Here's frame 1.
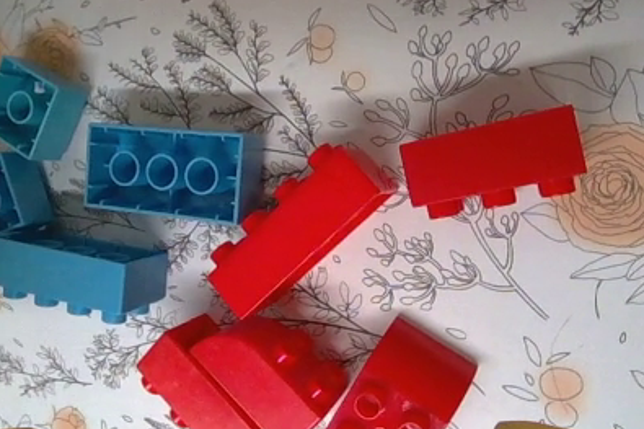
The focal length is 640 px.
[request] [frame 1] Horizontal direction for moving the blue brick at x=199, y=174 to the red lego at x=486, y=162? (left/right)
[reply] Right.
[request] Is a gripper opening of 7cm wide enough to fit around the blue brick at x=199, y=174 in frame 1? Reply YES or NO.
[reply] YES.
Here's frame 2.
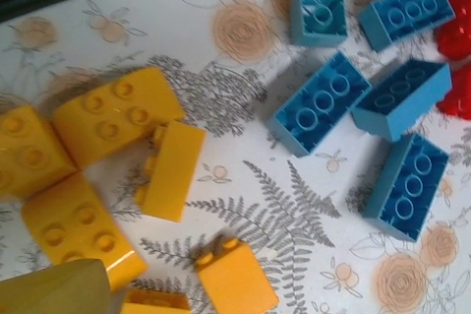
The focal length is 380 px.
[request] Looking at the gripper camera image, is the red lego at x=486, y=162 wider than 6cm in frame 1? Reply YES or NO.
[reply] NO.
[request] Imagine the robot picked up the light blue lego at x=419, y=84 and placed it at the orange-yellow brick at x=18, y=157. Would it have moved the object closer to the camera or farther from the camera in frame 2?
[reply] Closer.
